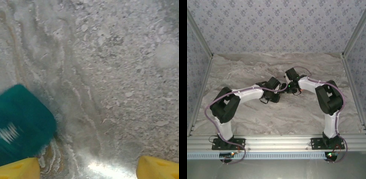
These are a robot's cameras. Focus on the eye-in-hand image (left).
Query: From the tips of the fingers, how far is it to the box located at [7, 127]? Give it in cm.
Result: 5
